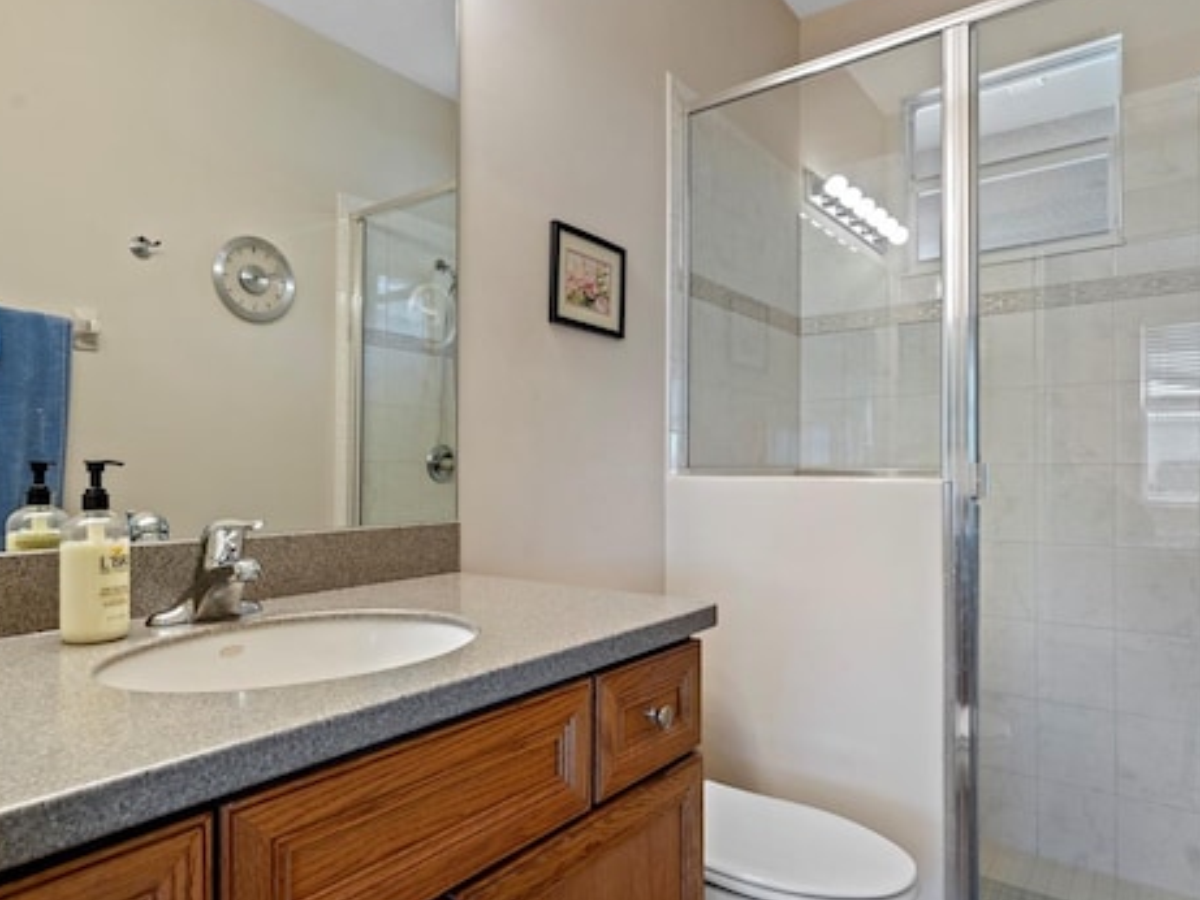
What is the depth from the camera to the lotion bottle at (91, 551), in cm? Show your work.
Edge pixels: (96, 459), (94, 644)
True size parallel to the image plane: about 20.2 cm
Size in the image = sqrt((96 - 94)^2 + (644 - 459)^2) = 185 px
Focal length: about 790 px
Depth = focal length * true size / size in the image = 790 * 20.2 / 185 = 86.3 cm
